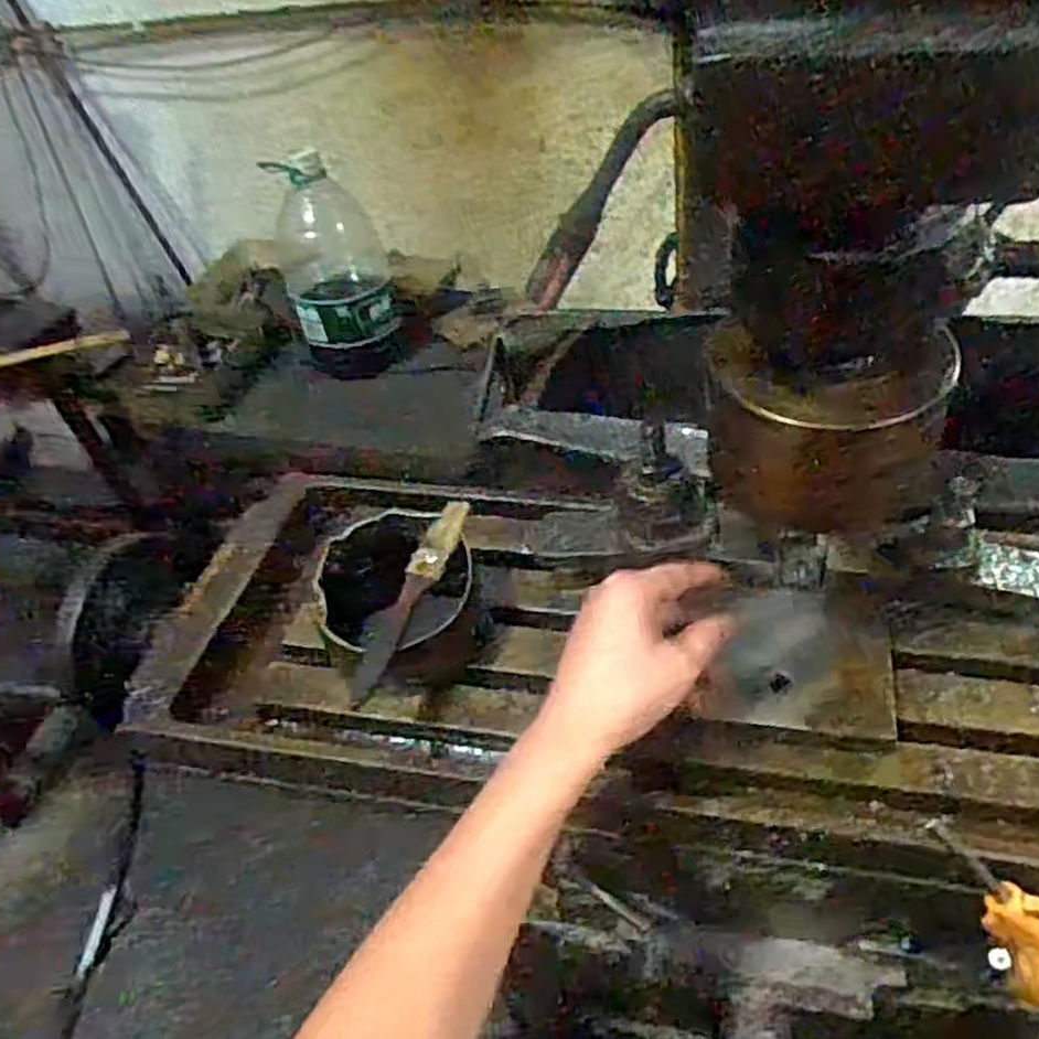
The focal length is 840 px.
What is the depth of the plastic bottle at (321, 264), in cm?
142.7
